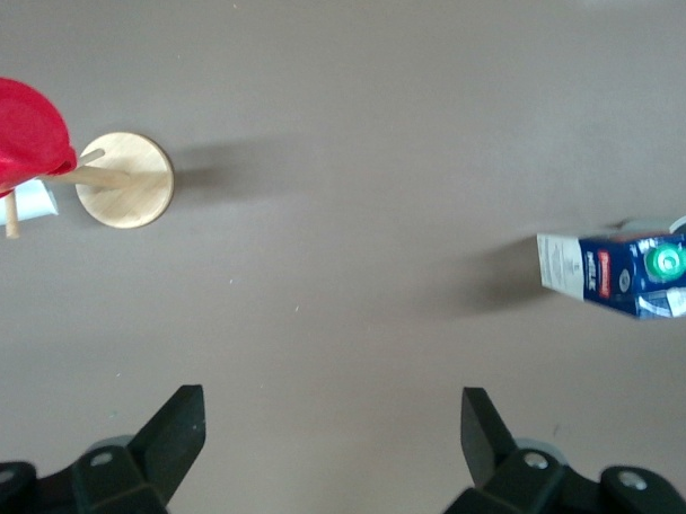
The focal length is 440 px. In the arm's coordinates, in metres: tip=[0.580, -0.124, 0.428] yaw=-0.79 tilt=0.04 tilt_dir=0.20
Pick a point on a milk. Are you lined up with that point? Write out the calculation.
Milk: at (622, 275)
Spot straight below the gripper: (345, 278)
Offset right in the image ≈ 0.269 m
Offset up in the image ≈ 0.018 m
Image right, in the arm's axes = (cos(yaw), sin(yaw)) = (cos(-0.79), sin(-0.79)) = (0.704, -0.710)
Image up, in the arm's axes = (-sin(yaw), cos(yaw)) = (0.710, 0.704)
Move = offset right × image right + offset up × image up = 0.269 × (0.704, -0.710) + 0.018 × (0.710, 0.704) = (0.202, -0.178) m
New position = tip + move = (0.580, -0.124) + (0.202, -0.178) = (0.782, -0.302) m
Length of the move = √(0.202² + (-0.178)²) = 0.269 m
Lined up (within 0.02 m)? 0.269 ≥ 0.02, so no
